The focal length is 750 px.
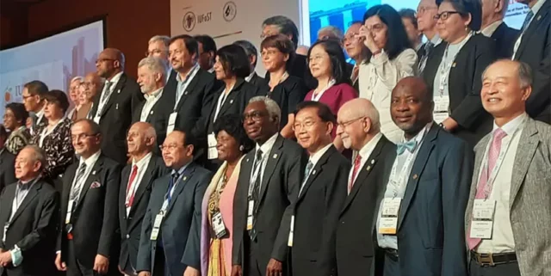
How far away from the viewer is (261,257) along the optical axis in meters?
4.02

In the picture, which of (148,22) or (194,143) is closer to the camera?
(194,143)

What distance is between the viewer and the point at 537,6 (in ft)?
10.9

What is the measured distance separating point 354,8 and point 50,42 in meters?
4.59

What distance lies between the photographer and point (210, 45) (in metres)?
5.58

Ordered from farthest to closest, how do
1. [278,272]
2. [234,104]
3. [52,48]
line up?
[52,48] > [234,104] > [278,272]

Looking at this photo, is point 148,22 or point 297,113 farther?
point 148,22

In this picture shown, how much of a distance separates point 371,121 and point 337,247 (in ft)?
2.07

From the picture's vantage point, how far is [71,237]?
5.22 meters

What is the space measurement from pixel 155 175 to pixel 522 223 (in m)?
2.75

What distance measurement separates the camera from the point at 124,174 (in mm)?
5156

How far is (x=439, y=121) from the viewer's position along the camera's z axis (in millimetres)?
3623

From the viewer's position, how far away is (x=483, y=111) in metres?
3.44

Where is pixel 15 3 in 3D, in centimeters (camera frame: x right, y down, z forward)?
(-355, -185, 1023)

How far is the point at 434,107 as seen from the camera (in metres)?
3.61

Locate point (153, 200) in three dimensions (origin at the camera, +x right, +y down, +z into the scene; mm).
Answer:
(-781, 403, 4801)

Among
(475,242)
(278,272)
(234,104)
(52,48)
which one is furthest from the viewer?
(52,48)

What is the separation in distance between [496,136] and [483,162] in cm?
12

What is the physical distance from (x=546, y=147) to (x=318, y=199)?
1245 millimetres

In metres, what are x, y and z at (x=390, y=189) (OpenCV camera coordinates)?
(0.52, 0.23, 3.37)

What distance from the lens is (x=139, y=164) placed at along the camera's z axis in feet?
16.6

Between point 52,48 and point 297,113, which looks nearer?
point 297,113

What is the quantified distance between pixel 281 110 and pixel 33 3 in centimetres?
684
